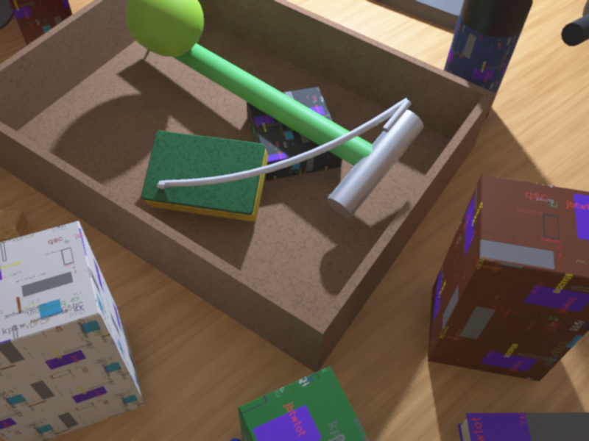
Query: how far away is the box at [513, 280] from the camera in this shot
Result: Approx. 39.2 cm.
Query: how far away is the sponge at [202, 164] from the camera in this shot
Result: Approx. 56.1 cm.
Query: how far away is the hammer at [315, 128] from the camera in this shot
Result: Approx. 57.8 cm.
Query: how far away is the point at [512, 31] from the camera in this shot
Result: Approx. 56.9 cm.
Query: how far away is the point at [461, 243] from the camera in this shot
Result: Approx. 44.7 cm.
Query: how far away is the point at [431, 380] from the camera in this shot
Result: Approx. 50.1 cm.
